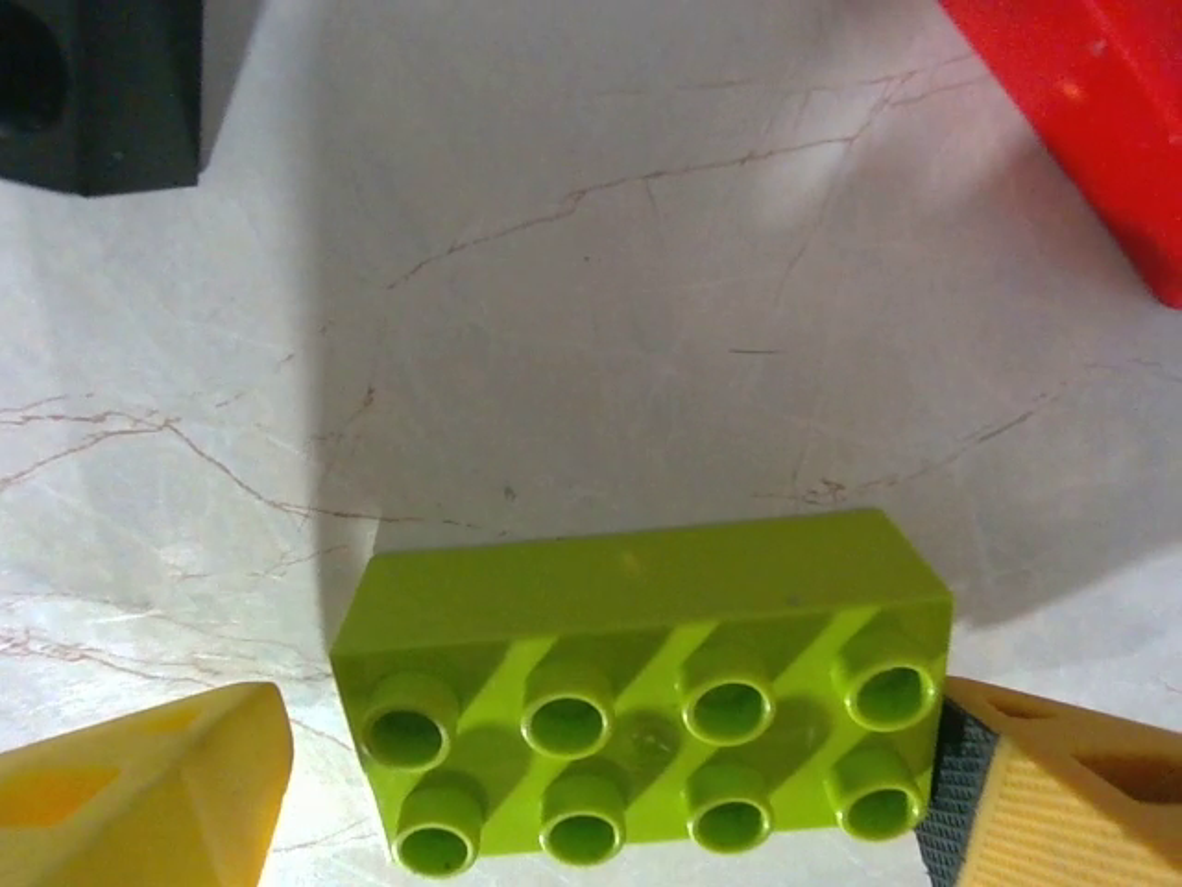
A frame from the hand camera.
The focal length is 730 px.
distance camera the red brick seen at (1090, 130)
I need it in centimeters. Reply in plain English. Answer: Looks like 6.5 cm.
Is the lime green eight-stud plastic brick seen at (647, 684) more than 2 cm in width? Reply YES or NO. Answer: YES
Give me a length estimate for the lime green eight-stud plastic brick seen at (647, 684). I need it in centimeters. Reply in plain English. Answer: 6.3 cm.
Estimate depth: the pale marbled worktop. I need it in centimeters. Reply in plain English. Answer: 7.8 cm.
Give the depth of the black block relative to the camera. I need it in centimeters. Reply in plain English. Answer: Close to 5.4 cm.
